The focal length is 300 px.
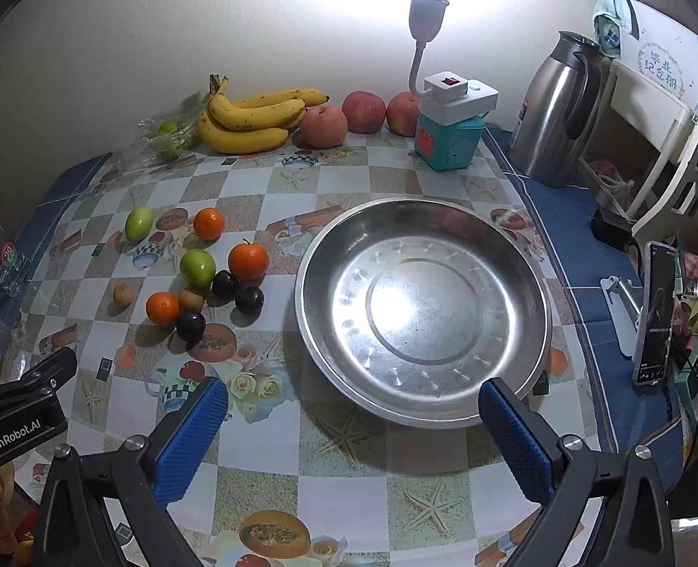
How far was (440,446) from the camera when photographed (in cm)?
20.1

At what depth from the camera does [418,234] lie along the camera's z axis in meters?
0.32

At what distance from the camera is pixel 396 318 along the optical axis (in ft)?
0.87

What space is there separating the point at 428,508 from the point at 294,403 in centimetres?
13.7

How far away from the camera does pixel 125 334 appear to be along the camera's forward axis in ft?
0.82

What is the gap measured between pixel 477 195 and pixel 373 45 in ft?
1.07

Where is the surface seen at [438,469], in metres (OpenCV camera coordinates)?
(0.069, 0.144, 0.190)

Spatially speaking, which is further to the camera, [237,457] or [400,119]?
[400,119]

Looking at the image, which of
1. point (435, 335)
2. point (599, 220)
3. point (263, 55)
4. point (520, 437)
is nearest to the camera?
point (520, 437)

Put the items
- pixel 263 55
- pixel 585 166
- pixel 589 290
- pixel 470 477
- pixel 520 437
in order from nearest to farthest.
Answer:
1. pixel 520 437
2. pixel 470 477
3. pixel 589 290
4. pixel 263 55
5. pixel 585 166

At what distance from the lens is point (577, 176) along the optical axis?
17.11 inches

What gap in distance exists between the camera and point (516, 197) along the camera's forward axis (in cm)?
37.1

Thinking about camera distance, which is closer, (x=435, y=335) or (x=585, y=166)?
(x=435, y=335)

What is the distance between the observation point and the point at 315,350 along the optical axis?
0.702ft

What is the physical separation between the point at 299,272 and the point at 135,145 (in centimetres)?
43.8

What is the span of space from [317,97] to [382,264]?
321 mm

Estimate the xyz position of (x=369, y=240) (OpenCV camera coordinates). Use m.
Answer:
(0.021, -0.045, 0.309)

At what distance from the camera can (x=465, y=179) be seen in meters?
0.39

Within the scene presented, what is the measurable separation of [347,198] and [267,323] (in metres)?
0.18

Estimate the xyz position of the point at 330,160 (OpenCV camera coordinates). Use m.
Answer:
(-0.026, -0.179, 0.403)

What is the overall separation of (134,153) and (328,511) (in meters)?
0.61

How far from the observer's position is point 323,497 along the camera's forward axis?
0.587 feet
